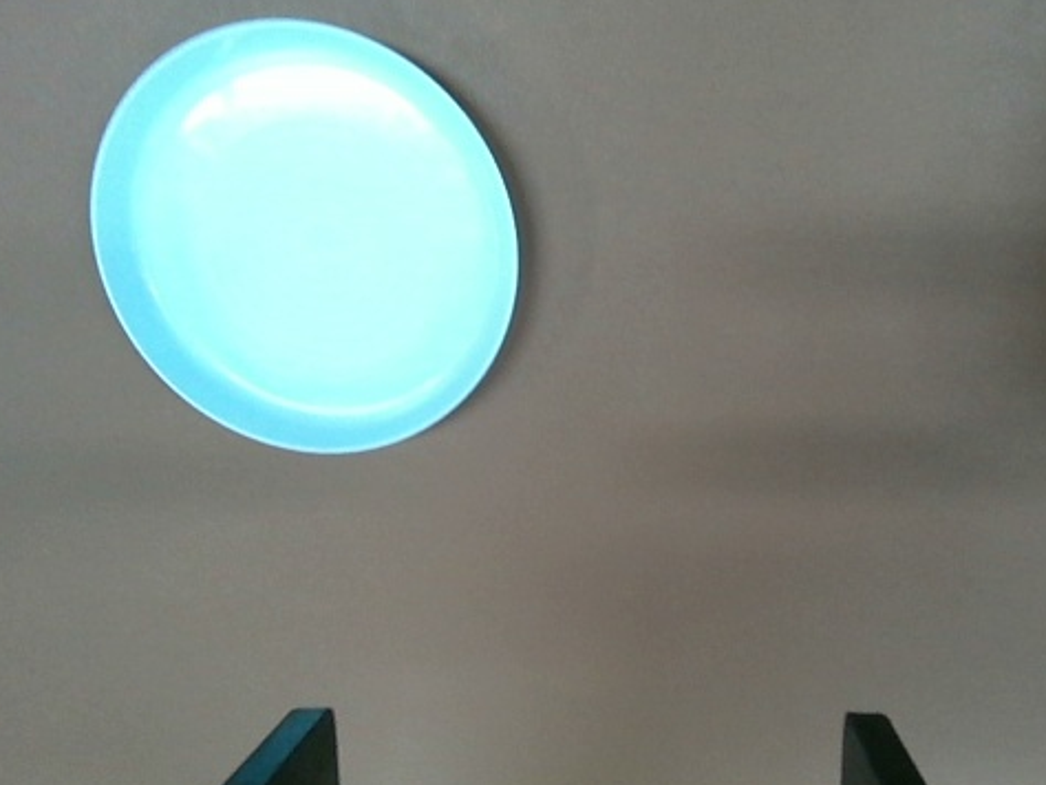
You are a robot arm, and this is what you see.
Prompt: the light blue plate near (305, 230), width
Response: 18.5 centimeters

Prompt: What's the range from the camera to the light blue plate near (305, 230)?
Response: 38.2 centimeters

